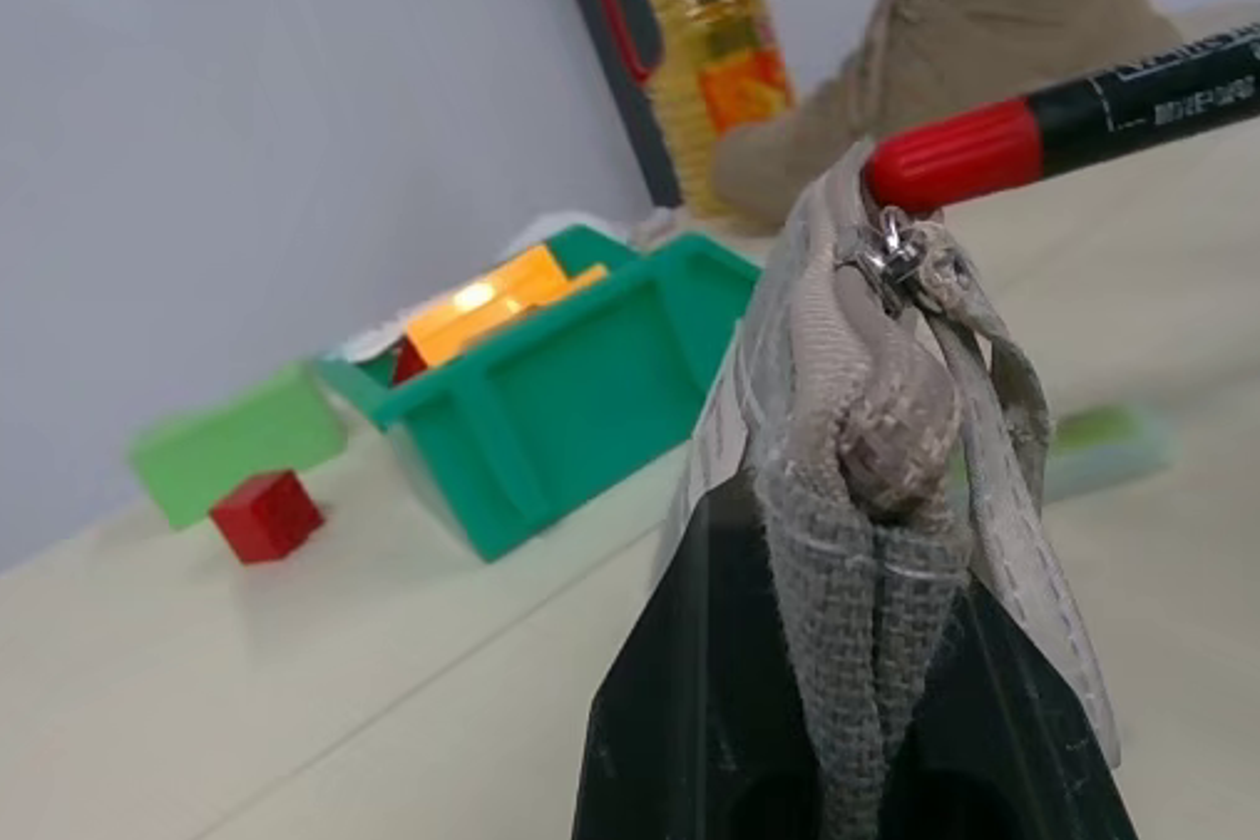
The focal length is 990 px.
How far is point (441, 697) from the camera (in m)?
0.299
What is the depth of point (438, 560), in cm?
38.5
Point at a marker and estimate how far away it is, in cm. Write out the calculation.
Location: (1256, 70)
Opposite edges: (1125, 65), (1151, 145)
Apparent size = √((1151 − 1125)² + (145 − 65)²) = 84 px
Real size ≈ 1.7 cm
Distance = focal length × real size ÷ apparent size = 990 × 1.7 ÷ 84 = 20.0 cm
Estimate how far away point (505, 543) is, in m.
0.368
